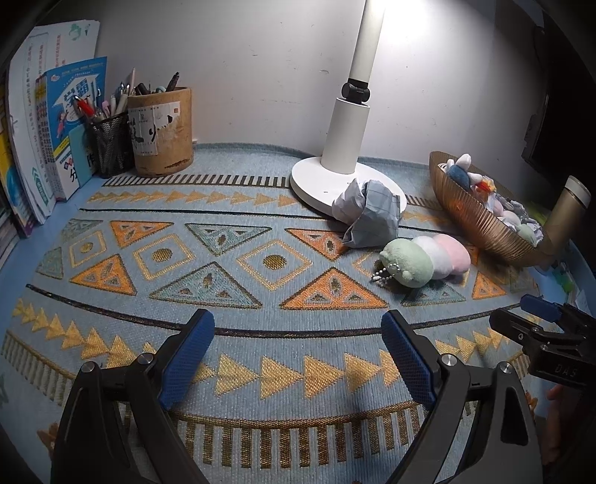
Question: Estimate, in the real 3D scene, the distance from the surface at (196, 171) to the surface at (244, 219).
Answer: 0.14 metres

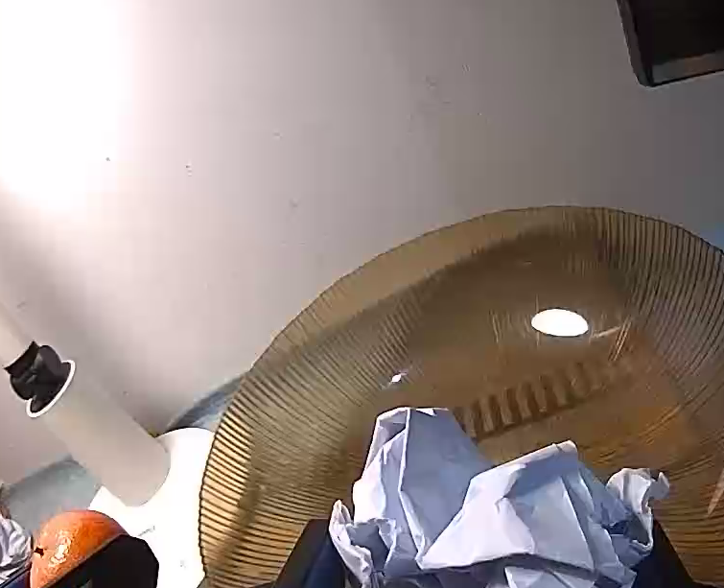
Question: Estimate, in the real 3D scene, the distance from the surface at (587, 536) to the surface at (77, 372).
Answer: 0.34 metres

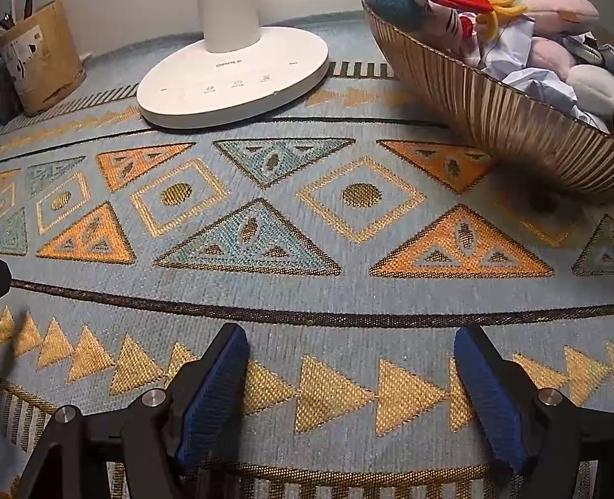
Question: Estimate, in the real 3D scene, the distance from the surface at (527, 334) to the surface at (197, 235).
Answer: 0.15 metres

